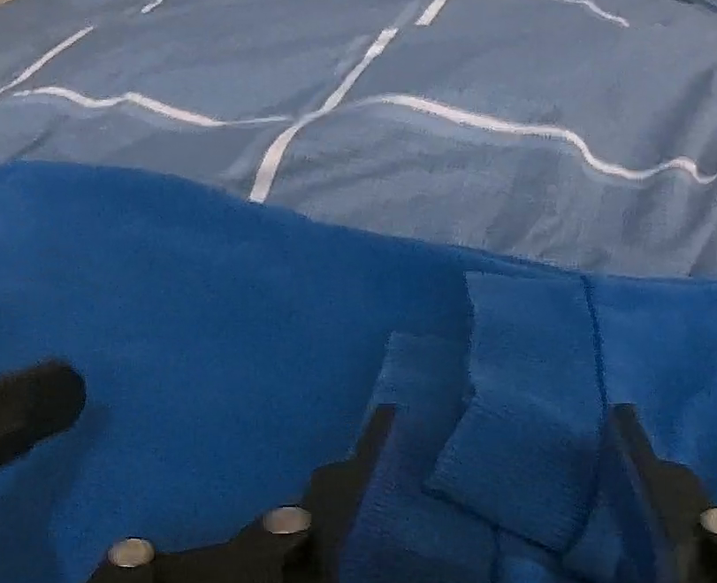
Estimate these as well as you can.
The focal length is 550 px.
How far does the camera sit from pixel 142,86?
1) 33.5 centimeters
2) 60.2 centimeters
1
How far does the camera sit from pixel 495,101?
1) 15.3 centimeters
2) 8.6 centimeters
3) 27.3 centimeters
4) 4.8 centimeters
3
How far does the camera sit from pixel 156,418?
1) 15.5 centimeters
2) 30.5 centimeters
1
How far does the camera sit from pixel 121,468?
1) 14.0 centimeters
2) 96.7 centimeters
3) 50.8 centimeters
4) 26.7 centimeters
1
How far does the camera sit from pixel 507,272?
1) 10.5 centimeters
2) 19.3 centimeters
2
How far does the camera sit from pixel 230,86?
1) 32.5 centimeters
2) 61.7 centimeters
1
